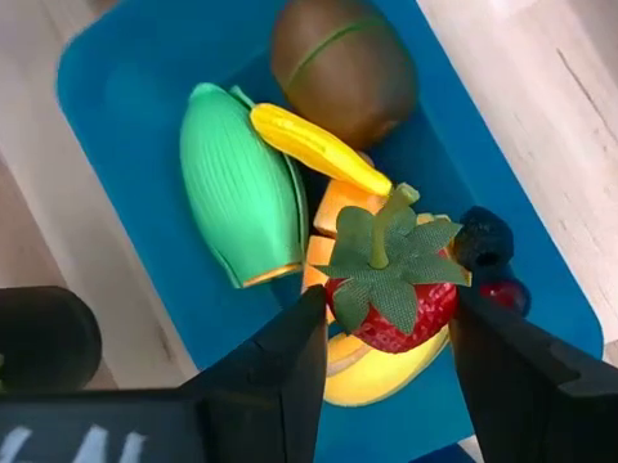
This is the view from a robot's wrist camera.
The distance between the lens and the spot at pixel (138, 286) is 9.5 in.
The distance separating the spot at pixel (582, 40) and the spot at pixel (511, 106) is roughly 1.5 in.
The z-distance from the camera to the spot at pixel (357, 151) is 6.6 in.
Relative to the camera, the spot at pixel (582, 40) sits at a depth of 6.5 in.
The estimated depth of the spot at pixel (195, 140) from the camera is 7.1 in.
